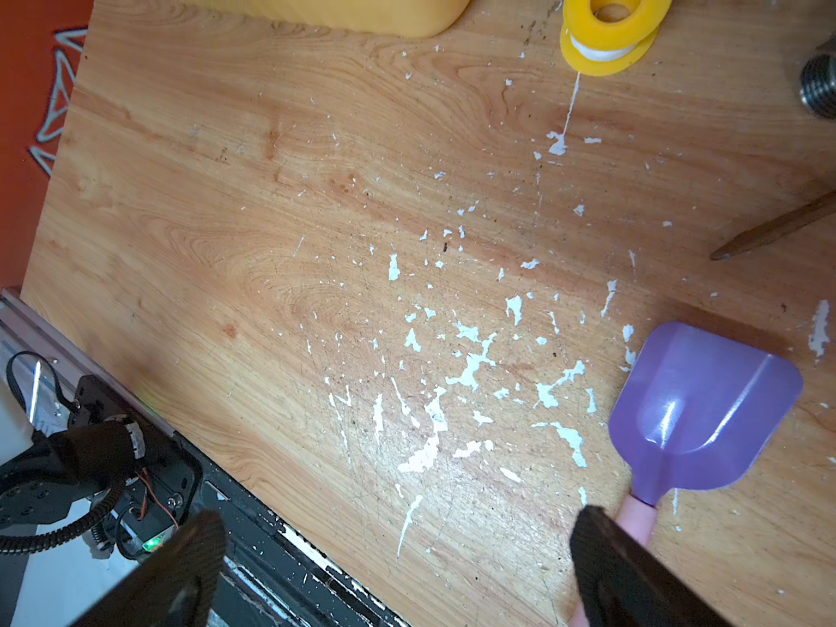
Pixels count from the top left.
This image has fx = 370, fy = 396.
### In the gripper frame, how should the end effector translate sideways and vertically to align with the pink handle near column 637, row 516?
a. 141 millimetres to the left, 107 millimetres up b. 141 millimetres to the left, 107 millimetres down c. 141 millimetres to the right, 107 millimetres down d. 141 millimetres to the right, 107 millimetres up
c

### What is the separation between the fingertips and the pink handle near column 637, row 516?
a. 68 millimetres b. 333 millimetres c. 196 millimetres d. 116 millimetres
c

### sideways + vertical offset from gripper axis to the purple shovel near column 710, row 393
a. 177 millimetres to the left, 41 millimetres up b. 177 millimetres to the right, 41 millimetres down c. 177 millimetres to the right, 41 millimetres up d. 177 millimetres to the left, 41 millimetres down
b

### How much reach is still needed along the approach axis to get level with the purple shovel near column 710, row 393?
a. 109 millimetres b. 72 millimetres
a

